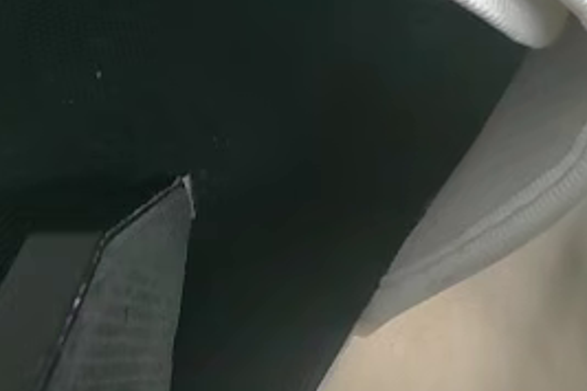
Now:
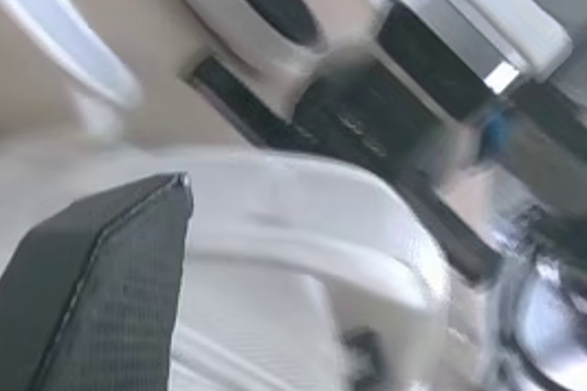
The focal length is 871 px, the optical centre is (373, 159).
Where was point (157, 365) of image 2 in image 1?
on the gripper
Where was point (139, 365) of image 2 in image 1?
on the gripper
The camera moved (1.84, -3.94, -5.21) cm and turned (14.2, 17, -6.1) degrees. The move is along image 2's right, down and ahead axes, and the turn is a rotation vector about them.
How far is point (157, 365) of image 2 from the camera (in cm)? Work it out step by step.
Match in image 1: it moves with the camera, so can't triangulate
Estimated depth ≈ 9.3 cm
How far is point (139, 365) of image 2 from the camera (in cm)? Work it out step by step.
Match in image 1: it moves with the camera, so can't triangulate
Estimated depth ≈ 8.5 cm
